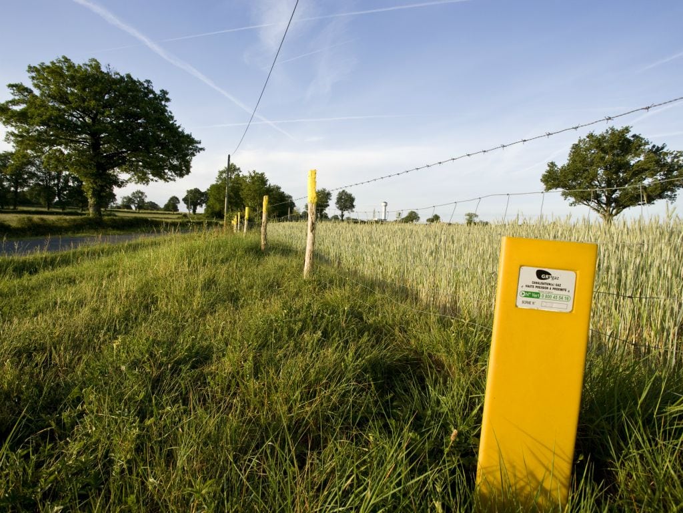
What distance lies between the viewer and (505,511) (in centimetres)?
116

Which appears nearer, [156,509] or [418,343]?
[156,509]

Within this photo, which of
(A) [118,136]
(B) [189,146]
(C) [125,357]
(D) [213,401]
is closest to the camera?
(D) [213,401]

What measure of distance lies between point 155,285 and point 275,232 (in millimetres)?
10366

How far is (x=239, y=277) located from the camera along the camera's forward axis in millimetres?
4723

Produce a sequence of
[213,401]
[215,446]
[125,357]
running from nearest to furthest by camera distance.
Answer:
[215,446]
[213,401]
[125,357]

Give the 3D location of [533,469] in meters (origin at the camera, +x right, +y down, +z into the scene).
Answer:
(0.76, 0.84, 1.19)

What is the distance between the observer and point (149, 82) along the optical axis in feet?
87.1

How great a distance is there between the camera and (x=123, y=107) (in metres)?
23.7

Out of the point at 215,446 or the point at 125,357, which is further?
the point at 125,357

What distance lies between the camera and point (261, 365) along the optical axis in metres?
2.14

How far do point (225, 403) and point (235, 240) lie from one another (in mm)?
6483

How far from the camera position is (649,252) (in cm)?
266

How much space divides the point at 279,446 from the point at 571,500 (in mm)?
1293

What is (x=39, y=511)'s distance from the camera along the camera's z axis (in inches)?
48.3

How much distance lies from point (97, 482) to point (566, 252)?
7.16 feet

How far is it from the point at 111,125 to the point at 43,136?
4.51m

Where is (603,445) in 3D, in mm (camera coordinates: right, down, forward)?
(1288, 924, 1481)

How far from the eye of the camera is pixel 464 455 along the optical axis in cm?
153

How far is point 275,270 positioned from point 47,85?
2896 cm

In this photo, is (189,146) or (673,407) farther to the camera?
(189,146)

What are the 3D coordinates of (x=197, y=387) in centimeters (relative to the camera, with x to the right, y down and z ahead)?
(-95, 86, 199)

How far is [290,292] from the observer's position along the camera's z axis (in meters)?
4.06
